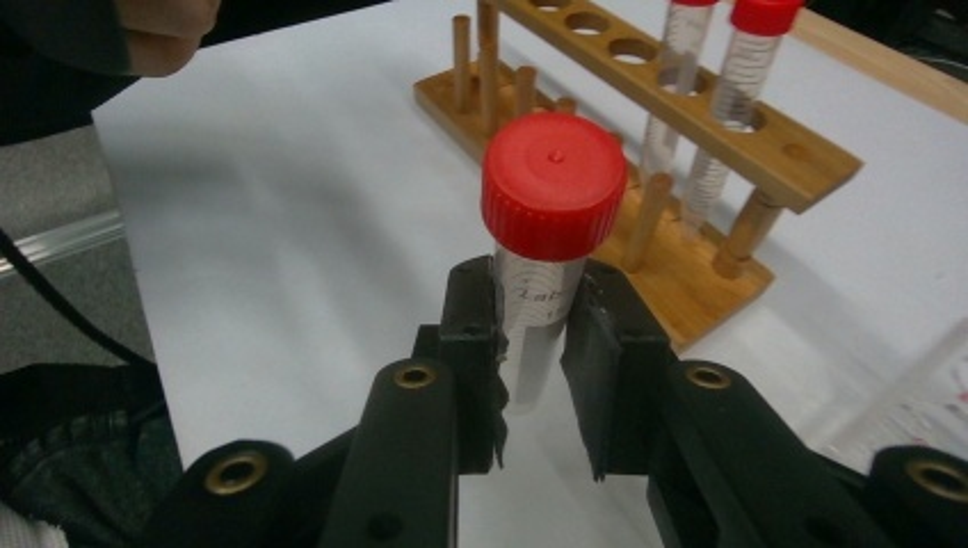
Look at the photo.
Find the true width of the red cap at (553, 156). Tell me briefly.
Around 1.8 centimeters across.

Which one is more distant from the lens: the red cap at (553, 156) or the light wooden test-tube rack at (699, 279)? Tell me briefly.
The light wooden test-tube rack is more distant.

